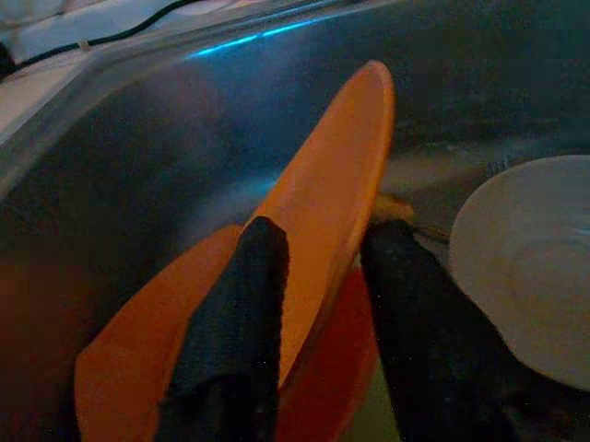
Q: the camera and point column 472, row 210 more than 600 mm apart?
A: nope
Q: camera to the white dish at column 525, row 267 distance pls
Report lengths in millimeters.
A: Approximately 282 mm.
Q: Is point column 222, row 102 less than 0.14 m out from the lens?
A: nope
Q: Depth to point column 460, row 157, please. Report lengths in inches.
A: It's 14.0 in away.
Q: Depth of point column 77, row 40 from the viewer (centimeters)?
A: Roughly 39.7 cm.
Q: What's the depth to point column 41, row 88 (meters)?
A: That's 0.333 m.
